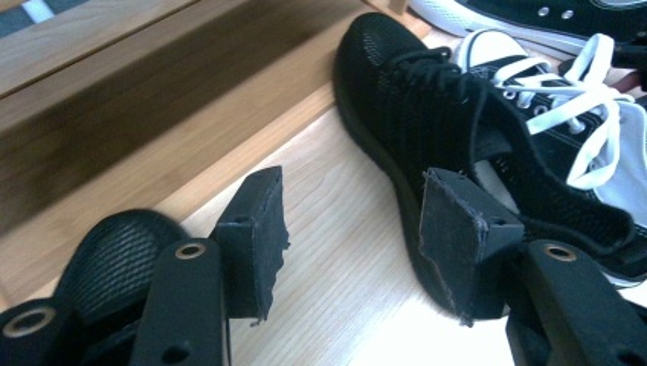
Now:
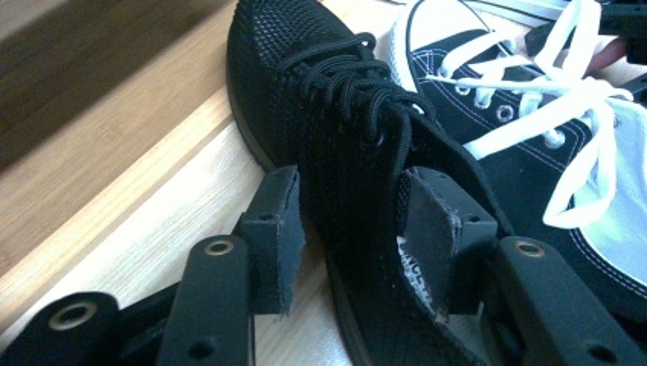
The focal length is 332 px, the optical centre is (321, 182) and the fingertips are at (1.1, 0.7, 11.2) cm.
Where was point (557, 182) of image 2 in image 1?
[577, 157]
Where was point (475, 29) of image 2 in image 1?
[519, 55]
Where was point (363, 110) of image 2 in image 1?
[454, 85]
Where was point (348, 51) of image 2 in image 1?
[434, 57]
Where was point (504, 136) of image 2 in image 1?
[539, 122]
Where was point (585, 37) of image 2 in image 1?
[601, 61]
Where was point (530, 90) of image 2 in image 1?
[559, 94]
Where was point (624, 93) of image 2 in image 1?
[628, 97]
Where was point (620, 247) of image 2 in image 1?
[624, 208]
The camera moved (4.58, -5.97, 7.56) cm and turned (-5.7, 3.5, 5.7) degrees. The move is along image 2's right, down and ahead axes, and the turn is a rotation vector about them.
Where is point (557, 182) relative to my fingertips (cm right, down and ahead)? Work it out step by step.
In image 1: (577, 157)
Lens distortion: small
Without the rotation = (577, 157) rotated by (5.7, -3.5, -5.7) degrees = (545, 102)
Disparity in y = 102 - 182 = -80 px
Pixels from centre = 102 - 182 = -80 px
Depth = (focal length * move down - pixels from centre * move ahead) / disparity = (332 * (-5.97) - (-80) * 7.56) / (-80) = (-1982.04 - (-604.8)) / (-80) = -1377.24 / (-80) = 17.2 cm
Right of the camera ~ 12.4 cm
Down from the camera ~ 0.0 cm
From the fingertips = (right, down, depth) - fingertips = (12.4, 0.0, 17.2) - (1.1, 0.7, 11.2) = (11.3, -0.7, 6.0) cm
Between the fingers? no
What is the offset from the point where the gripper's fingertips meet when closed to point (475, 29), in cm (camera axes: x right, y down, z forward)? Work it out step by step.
In image 1: (519, 55)
Lens distortion: small
Without the rotation = (519, 55) rotated by (5.7, -3.5, -5.7) degrees = (486, 2)
Disparity in y = 2 - 29 = -27 px
Pixels from centre = 2 - 182 = -180 px
Depth = (focal length * move down - pixels from centre * move ahead) / disparity = (332 * (-5.97) - (-180) * 7.56) / (-27) = (-1982.04 - (-1360.8)) / (-27) = -621.24 / (-27) = 23.0 cm
Right of the camera ~ 10.8 cm
Down from the camera ~ -10.7 cm
From the fingertips = (right, down, depth) - fingertips = (10.8, -10.7, 23.0) - (1.1, 0.7, 11.2) = (9.7, -11.4, 11.8) cm
Between the fingers? no
